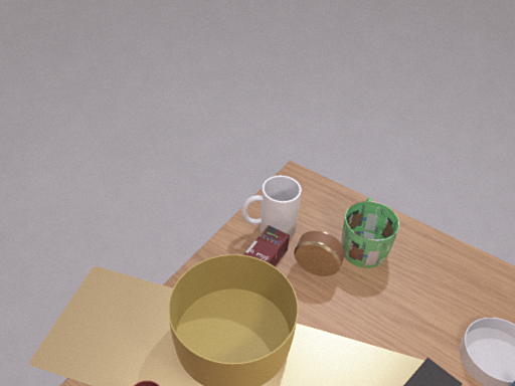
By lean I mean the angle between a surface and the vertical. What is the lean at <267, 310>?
around 90 deg
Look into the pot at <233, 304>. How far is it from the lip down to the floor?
around 3.4 inches
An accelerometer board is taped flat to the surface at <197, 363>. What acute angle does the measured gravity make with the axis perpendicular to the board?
around 89 deg
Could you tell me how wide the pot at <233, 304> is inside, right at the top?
around 7.5 inches
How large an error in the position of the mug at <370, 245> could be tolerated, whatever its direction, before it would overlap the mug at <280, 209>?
around 3.4 inches
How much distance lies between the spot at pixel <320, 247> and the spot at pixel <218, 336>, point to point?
around 8.7 inches
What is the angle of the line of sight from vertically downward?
around 46 deg
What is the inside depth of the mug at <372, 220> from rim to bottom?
around 3.0 inches
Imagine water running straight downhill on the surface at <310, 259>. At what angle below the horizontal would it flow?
around 90 deg
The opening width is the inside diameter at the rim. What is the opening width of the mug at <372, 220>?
around 3.6 inches
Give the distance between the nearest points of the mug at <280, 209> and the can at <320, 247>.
around 1.6 inches
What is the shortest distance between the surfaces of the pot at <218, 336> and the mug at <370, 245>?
around 6.4 inches
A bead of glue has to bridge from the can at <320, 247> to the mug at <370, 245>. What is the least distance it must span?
around 0.8 inches
